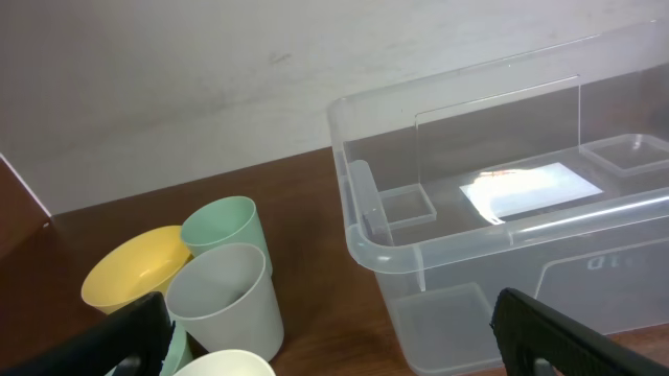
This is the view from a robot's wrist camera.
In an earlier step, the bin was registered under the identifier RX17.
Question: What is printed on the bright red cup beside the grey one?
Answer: There is no bright red cup; those near the grey cup are yellow, green and white.

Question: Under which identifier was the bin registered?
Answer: RX17

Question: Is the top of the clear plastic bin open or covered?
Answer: Open at the top

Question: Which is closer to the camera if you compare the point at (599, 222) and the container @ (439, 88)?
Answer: the point at (599, 222)

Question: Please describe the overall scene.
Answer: A large transparent plastic bin stands on a dark brown wooden surface in front of a pale wall. To its left is a group of cups in yellow, green, grey and white. Dark gripper fingers are visible at the lower edge of the view.

